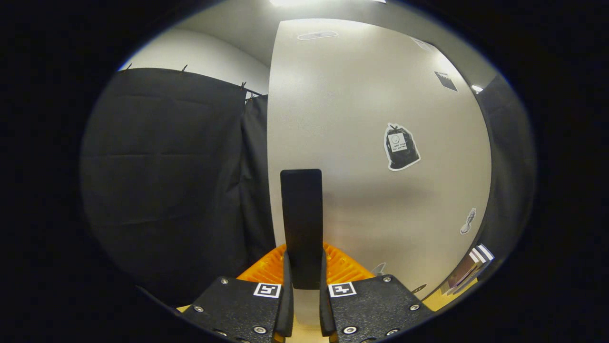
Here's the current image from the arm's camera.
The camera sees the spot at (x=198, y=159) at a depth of 763 mm.
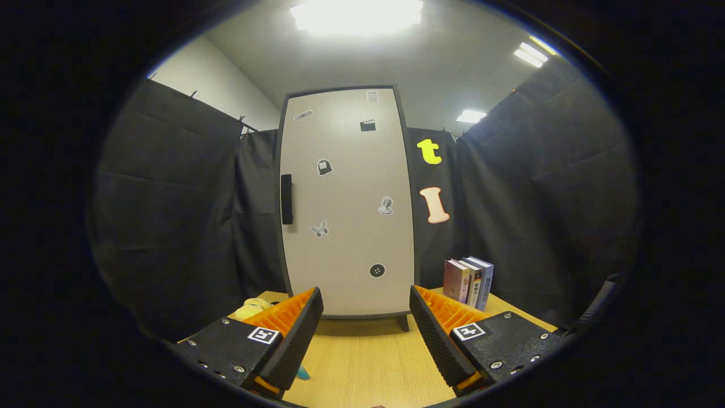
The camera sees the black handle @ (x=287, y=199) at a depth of 417 mm.
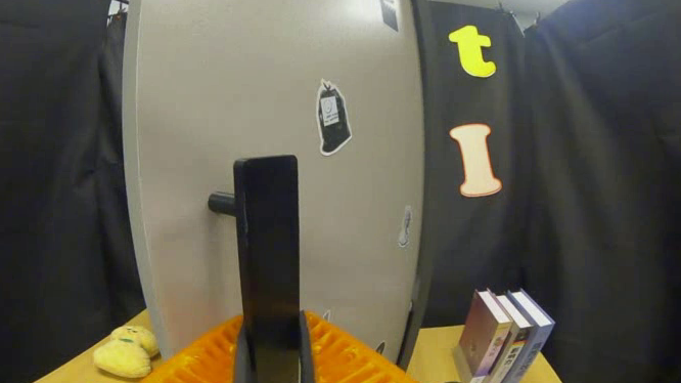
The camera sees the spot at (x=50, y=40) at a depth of 723 mm.
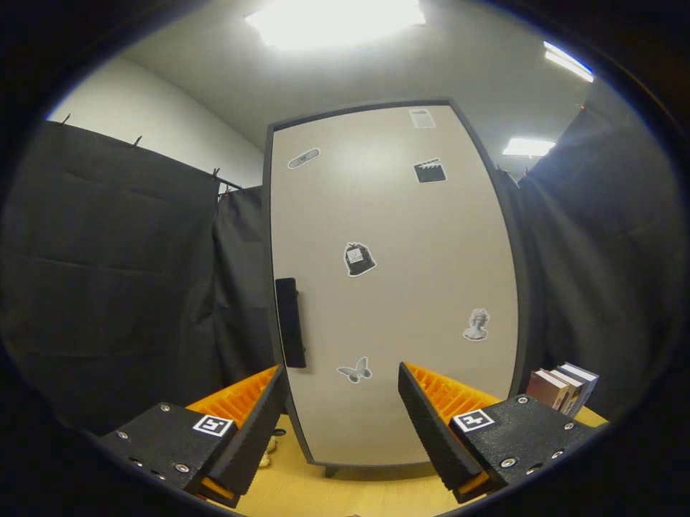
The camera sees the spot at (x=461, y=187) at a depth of 286 mm.
